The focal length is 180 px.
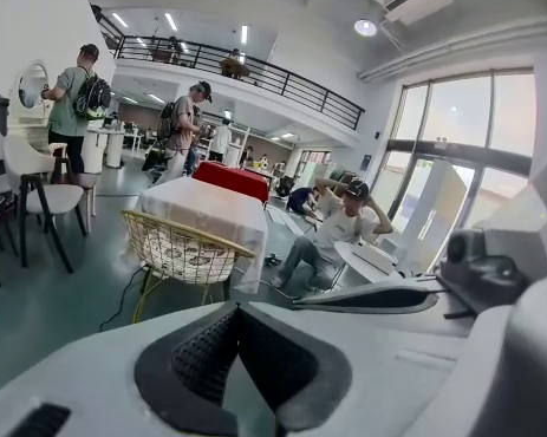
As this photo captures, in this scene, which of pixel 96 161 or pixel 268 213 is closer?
pixel 96 161

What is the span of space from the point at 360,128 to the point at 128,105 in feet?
25.293

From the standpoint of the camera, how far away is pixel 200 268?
0.652 m

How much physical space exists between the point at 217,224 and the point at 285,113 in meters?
4.658

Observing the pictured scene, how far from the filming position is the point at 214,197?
988mm

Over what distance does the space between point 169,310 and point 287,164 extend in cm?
645.1

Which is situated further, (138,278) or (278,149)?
(278,149)

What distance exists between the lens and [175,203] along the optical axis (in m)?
0.698

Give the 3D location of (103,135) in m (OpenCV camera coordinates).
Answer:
(-2.633, -1.361, 1.879)

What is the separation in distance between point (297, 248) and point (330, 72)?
5422 mm

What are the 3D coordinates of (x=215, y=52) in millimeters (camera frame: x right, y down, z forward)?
(-1327, -4459, 3533)

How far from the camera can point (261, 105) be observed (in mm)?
4198

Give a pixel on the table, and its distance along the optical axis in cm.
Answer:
[202, 201], 85.2 cm

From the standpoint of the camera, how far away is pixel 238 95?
395.2 cm

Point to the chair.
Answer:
(177, 248)

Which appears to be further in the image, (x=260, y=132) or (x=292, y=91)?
(x=260, y=132)

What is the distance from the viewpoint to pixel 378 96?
4.319 meters

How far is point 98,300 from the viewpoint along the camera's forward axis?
650 millimetres

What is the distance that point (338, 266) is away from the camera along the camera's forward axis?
1.502 m
